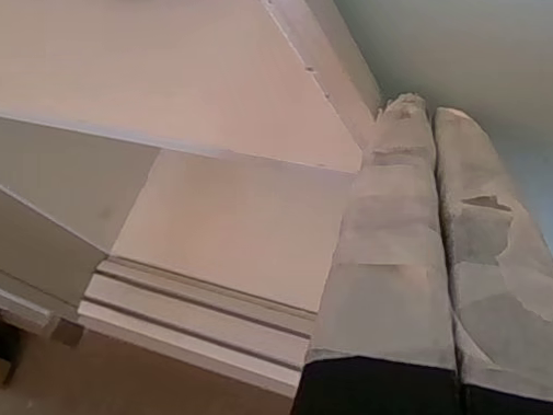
[request] Let me check the distance from the point at (x=134, y=212) to the point at (x=143, y=414). (in inches)
[reply] Close to 11.7 inches.
[request] Kindly provide the distance between the point at (x=174, y=187) and the point at (x=113, y=116). (in inches)
[reply] About 23.0 inches, straight-line.
[request] How far apart, point to point, are the point at (x=139, y=154) and the point at (x=152, y=338)? (in inches)
[reply] Estimated: 10.9 inches.
[request] From the camera, how far is the point at (x=286, y=257)? (in inches)
[reply] Depth: 38.8 inches.
[request] Is the point at (x=143, y=414) nearer than 60 inches to the camera or not? Answer yes or no.
[reply] yes
